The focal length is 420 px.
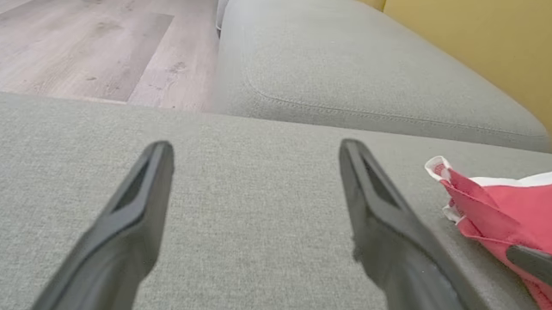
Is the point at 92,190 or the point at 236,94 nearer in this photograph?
the point at 92,190

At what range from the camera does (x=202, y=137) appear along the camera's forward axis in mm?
386

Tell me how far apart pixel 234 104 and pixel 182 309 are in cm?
48.2

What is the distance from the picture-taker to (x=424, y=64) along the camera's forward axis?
2.775ft

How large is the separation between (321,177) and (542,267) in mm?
163

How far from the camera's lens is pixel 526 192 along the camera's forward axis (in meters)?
0.312

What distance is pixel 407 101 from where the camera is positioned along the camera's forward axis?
68.9cm

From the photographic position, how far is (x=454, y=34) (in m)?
1.139

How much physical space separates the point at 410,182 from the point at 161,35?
1.782m

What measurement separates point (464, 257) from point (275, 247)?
13.1 cm

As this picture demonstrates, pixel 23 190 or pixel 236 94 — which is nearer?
pixel 23 190

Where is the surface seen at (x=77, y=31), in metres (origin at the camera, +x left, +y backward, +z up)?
(0.859, -1.738, 0.536)

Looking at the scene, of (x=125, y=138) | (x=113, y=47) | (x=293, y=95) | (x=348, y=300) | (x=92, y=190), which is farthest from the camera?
(x=113, y=47)

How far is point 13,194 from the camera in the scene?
0.268 metres

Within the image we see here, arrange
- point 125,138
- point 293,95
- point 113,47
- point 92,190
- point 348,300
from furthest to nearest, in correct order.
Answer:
1. point 113,47
2. point 293,95
3. point 125,138
4. point 92,190
5. point 348,300

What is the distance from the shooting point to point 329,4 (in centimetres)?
128.4

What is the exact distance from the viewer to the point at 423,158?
0.435 meters

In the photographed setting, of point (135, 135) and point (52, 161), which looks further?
point (135, 135)

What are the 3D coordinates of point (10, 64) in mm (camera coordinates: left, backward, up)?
(889, -1333, 301)

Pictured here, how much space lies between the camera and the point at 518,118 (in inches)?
29.18

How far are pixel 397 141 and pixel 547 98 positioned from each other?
0.521 meters

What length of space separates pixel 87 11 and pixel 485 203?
2.177m

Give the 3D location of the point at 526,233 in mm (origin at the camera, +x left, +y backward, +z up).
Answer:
(-156, -272, -48)
